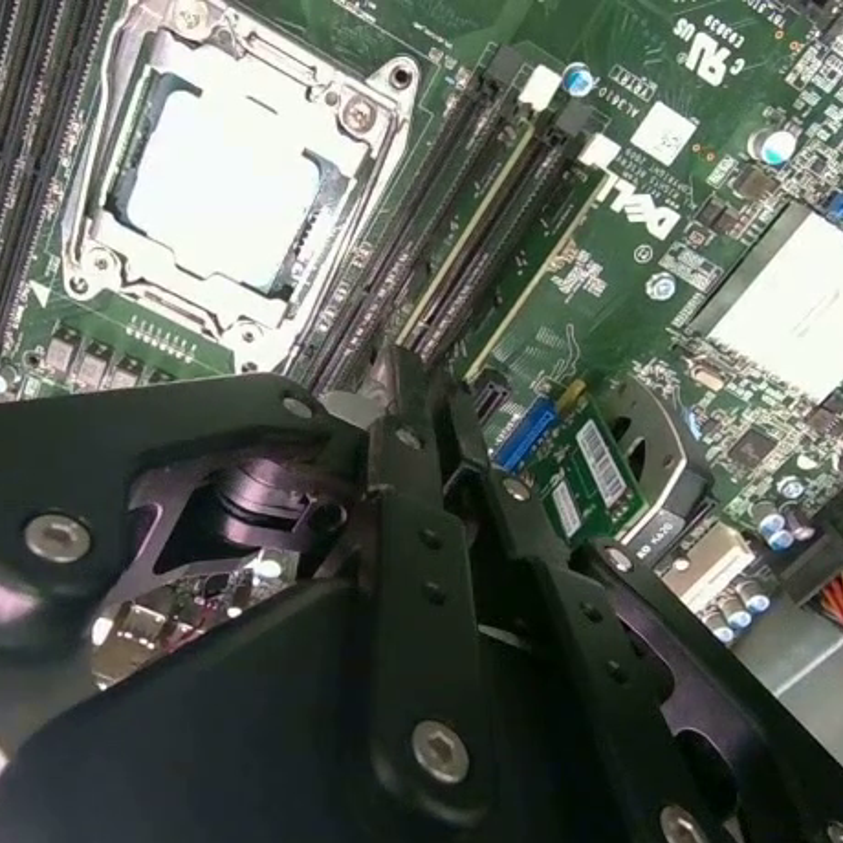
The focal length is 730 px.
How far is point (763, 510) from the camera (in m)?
0.242
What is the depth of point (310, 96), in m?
0.182
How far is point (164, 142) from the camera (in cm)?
18.7
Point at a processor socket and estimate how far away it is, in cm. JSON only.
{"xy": [242, 156], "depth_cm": 18.9}
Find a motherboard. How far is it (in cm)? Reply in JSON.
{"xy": [660, 220], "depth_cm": 19.9}
